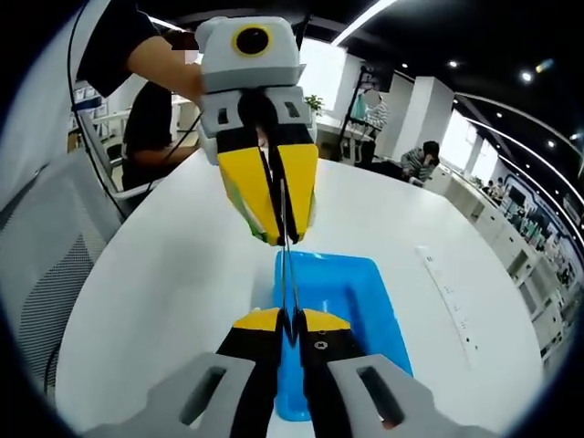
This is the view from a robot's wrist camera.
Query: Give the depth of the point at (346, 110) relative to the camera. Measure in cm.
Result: ~364.1 cm
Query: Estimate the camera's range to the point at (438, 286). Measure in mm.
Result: ~273 mm
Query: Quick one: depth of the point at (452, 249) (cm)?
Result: ~39.3 cm
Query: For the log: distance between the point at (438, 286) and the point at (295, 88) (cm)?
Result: ~38.6 cm
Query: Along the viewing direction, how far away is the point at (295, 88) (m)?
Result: ~0.129 m
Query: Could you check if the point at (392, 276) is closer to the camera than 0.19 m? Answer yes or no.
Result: no
